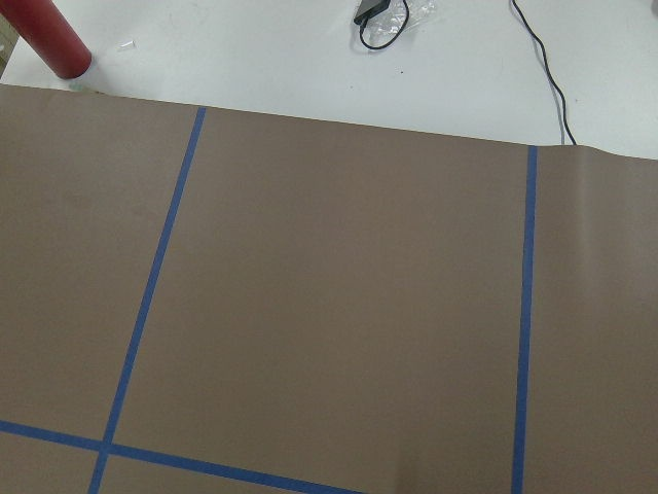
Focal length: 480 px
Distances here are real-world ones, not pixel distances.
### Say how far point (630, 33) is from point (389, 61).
36.9 cm

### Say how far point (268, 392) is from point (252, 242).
16.4 cm

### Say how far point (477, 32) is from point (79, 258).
64.6 cm

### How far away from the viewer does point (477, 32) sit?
73.5 cm

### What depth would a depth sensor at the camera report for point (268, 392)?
48.8 cm

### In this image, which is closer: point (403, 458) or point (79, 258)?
point (403, 458)

